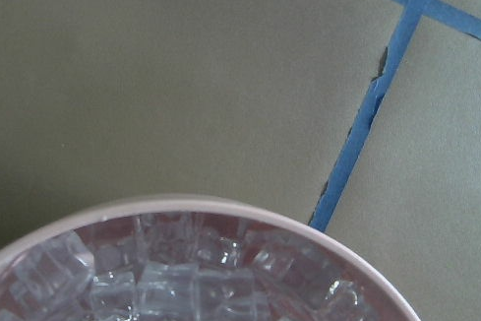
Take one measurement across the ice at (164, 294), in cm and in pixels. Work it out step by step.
Real size ≈ 2.4 cm
Edge pixels: (137, 293), (194, 296)
Size in the image = √((194 − 137)² + (296 − 293)²) = 57 px
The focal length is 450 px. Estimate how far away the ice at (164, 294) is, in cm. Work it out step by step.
Distance from the camera = focal length × real size / size in the image = 450 × 2.4 / 57 = 18.9 cm
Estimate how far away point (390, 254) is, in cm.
25.6
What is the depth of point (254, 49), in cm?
23.9
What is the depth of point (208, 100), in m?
0.24
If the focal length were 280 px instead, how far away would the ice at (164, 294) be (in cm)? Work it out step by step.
Distance from the camera = focal length × real size / size in the image = 280 × 2.4 / 57 = 11.8 cm
